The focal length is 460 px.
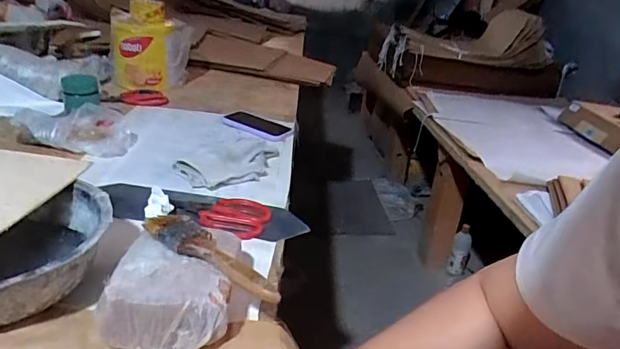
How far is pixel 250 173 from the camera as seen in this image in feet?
2.609

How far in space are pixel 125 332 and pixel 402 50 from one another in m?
1.660

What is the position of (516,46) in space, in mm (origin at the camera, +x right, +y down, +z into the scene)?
(821, -508, 1806)

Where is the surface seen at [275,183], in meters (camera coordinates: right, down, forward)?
(-0.060, 0.016, 0.796)

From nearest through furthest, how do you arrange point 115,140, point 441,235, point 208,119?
point 115,140 < point 208,119 < point 441,235

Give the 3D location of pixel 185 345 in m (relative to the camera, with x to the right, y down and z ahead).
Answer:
(-0.115, 0.157, 0.419)

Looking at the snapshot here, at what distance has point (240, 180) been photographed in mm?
777

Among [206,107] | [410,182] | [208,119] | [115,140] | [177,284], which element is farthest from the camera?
[410,182]

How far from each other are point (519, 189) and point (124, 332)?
1.041 metres

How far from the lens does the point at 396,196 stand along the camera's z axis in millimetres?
2154

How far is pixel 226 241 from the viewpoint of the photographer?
52.0 centimetres

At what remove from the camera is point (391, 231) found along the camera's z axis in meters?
2.002

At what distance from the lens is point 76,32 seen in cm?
148.7

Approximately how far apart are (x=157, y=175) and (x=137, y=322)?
1.337 feet

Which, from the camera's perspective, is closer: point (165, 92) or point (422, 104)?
point (165, 92)

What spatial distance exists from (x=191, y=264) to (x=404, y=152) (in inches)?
73.33

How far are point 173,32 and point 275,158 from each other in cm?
64.9

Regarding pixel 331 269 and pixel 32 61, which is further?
pixel 331 269

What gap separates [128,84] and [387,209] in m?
1.244

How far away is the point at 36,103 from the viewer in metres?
1.047

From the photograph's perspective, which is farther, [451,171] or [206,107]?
[451,171]

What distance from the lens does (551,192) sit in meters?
1.118

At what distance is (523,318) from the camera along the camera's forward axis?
0.347m
